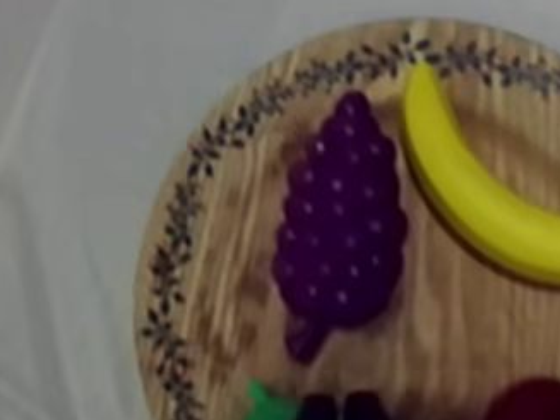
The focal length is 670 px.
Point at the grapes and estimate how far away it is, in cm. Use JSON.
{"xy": [341, 240], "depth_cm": 33.6}
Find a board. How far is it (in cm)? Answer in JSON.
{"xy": [459, 352], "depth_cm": 35.0}
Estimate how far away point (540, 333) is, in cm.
33.6
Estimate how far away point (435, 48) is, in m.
0.366
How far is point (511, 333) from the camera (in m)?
0.342
